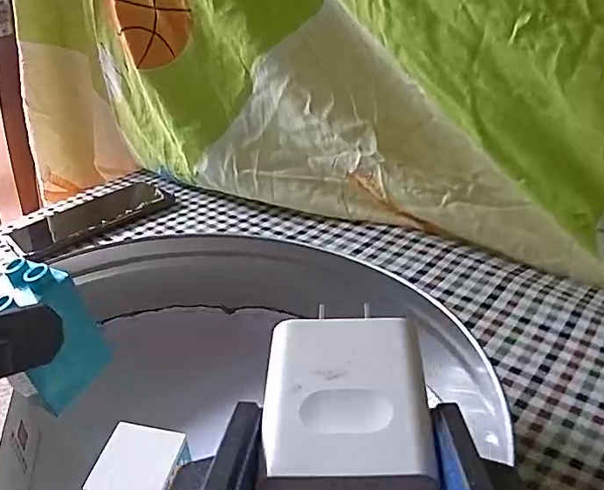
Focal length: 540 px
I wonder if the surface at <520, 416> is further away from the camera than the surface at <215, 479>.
yes
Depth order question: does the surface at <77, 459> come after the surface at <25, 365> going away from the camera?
yes
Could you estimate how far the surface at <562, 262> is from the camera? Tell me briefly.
About 0.356m.
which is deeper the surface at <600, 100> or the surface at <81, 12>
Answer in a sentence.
That would be the surface at <81, 12>.
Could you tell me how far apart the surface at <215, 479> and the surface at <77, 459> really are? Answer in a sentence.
I'd say 0.177m.
